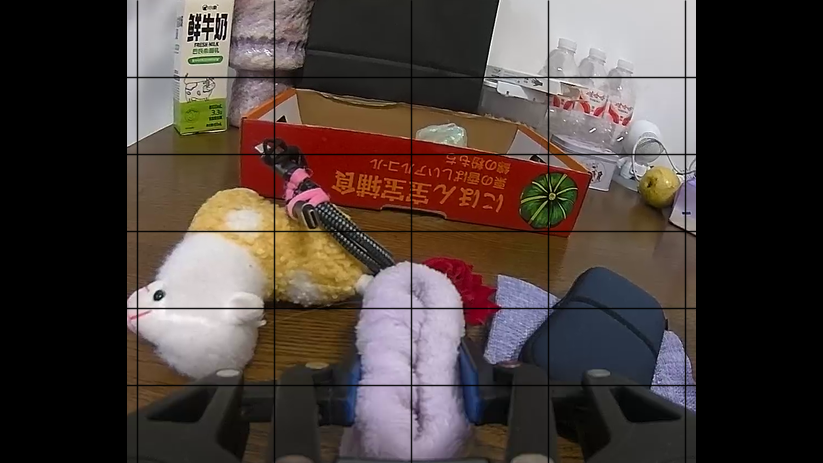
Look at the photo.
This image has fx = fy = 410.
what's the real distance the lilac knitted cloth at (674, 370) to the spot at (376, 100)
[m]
About 0.480m, straight-line.
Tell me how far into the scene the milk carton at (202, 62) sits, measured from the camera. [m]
About 0.475m.
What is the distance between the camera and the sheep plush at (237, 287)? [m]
It's 0.166m away.
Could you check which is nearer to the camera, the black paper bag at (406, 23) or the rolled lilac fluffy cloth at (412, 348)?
The nearer one is the rolled lilac fluffy cloth.
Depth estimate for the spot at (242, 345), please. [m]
The camera is 0.156m from the spot at (242, 345).
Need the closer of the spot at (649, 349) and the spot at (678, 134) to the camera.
The spot at (649, 349) is closest.
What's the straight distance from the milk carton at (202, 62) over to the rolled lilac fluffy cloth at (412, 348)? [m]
0.526m or so.
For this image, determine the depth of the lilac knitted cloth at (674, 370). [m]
Looks like 0.207m.
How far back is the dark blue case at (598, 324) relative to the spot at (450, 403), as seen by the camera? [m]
0.086m behind.
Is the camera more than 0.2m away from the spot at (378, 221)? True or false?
True.
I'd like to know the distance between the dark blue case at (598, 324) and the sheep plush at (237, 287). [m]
Straight line: 0.180m.
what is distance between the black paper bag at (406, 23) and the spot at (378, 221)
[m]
About 0.327m, straight-line.
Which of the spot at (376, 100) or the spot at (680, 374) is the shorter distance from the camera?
Closer: the spot at (680, 374)
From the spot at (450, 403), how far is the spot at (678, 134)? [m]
roughly 0.845m
